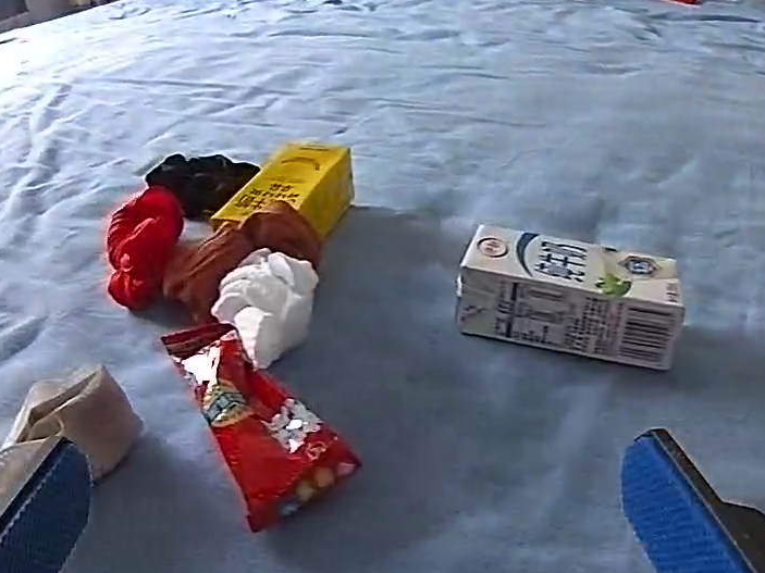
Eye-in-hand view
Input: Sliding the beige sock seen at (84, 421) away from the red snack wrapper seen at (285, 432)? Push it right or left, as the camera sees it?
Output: left
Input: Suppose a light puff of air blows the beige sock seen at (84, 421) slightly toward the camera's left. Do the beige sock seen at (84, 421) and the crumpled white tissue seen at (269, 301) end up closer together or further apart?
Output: further apart
